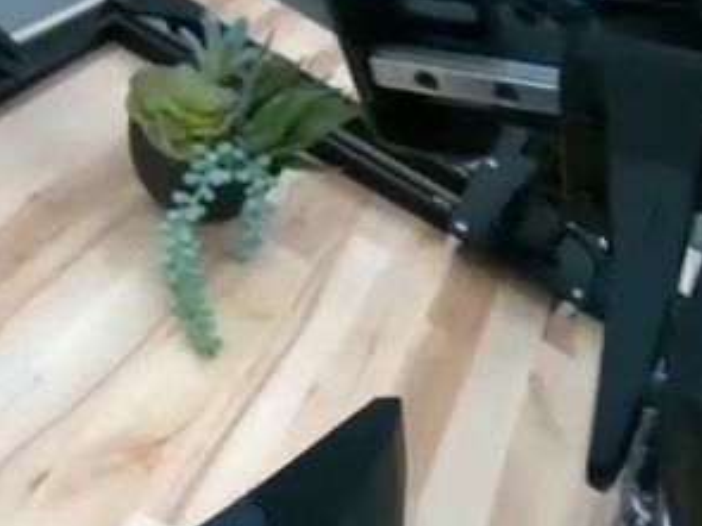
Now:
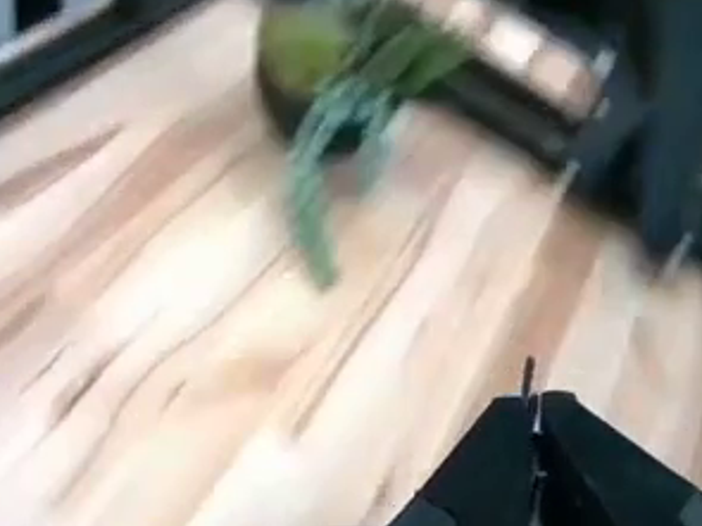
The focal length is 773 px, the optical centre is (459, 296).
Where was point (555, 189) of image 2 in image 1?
[445, 244]
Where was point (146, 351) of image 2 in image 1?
[6, 436]
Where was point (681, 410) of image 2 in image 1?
[581, 464]
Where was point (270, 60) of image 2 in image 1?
[144, 122]
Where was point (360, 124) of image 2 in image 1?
[241, 186]
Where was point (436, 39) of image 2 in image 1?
[317, 100]
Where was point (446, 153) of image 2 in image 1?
[332, 214]
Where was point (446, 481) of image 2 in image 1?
on the gripper
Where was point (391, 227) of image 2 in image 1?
[277, 290]
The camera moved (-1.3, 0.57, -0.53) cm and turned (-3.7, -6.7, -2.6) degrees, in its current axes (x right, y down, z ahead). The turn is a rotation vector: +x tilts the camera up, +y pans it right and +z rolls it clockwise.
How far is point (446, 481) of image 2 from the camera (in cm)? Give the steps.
Match in image 1: it moves with the camera, so can't triangulate
Depth ≈ 7.7 cm
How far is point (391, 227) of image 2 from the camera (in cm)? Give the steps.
Match in image 1: (277, 290)
Lens distortion: small
With the camera's turn undone = (277, 290) rotated by (3.7, 6.7, 2.6) degrees = (371, 234)
Parallax in x = 371 - 391 = -20 px
Pixels from centre = 371 - 459 = -88 px
Depth = (focal length * move right - pixels from centre * move ahead) / parallax = (773 * (-1.3) - (-88) * (-0.53)) / (-20) = (-1004.9 - 46.64) / (-20) = -1051.54 / (-20) = 52.6 cm
